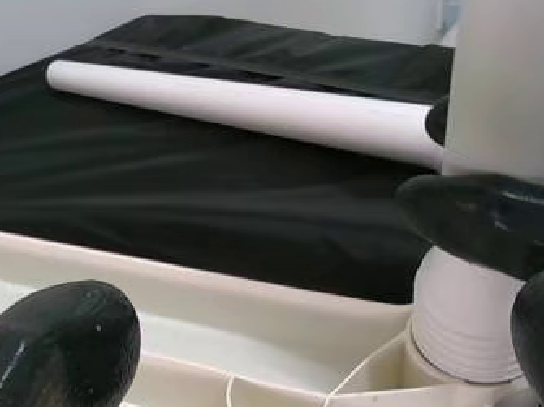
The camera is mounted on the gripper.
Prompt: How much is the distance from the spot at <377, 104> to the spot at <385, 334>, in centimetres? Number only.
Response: 20.0

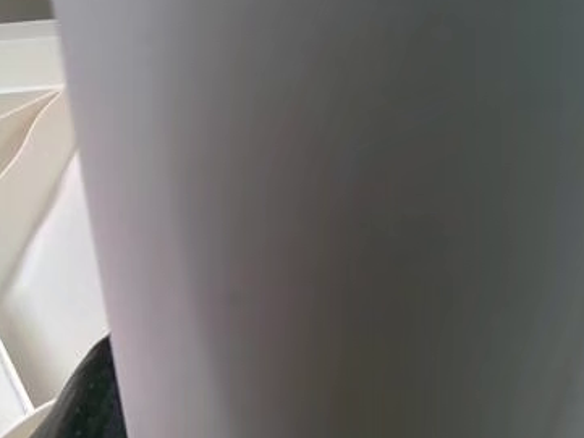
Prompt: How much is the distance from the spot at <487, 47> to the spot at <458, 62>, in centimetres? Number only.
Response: 0.2

